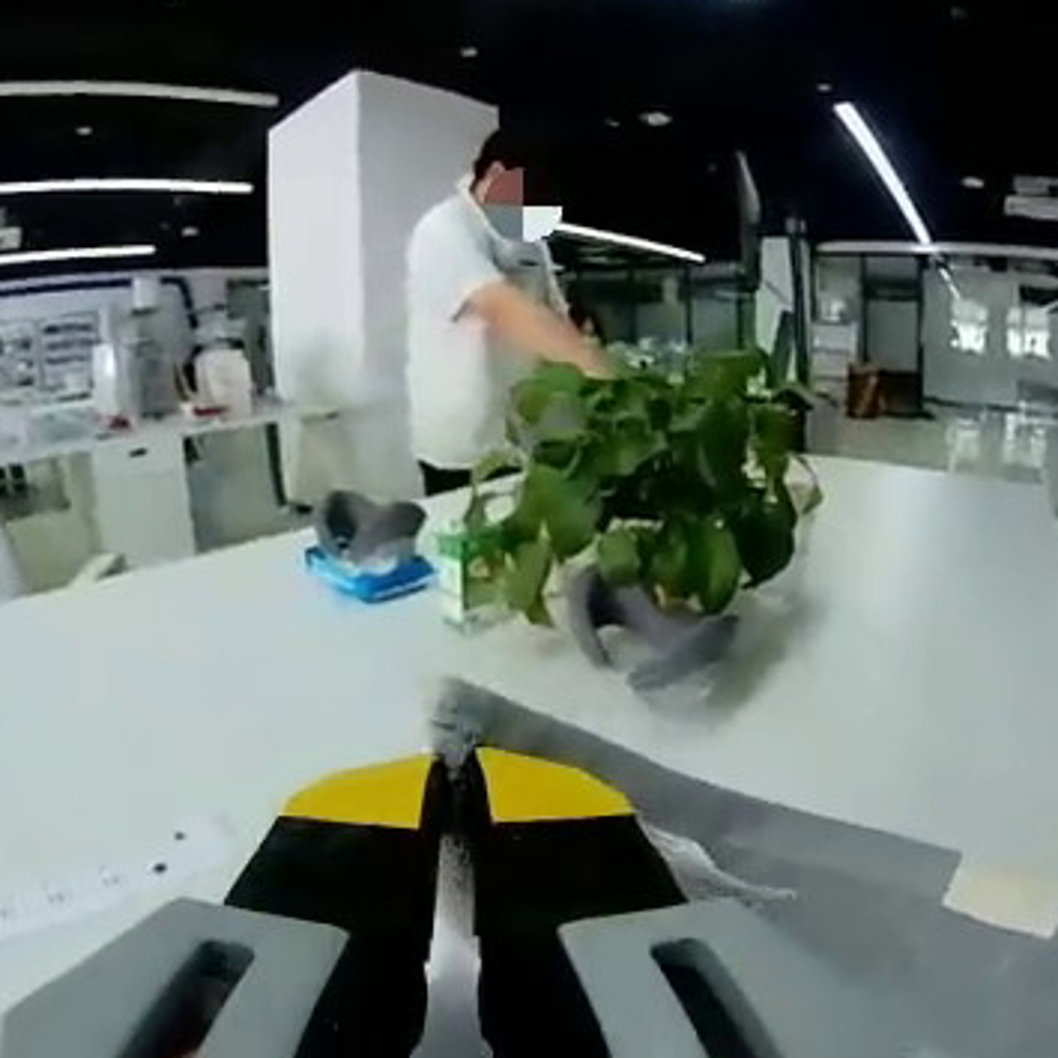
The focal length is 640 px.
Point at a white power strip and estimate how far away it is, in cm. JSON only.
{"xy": [31, 907], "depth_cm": 24.9}
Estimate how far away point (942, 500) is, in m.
1.044
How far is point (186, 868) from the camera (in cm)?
31.7
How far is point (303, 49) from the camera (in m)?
2.873
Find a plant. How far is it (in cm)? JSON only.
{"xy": [656, 470], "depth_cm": 57.0}
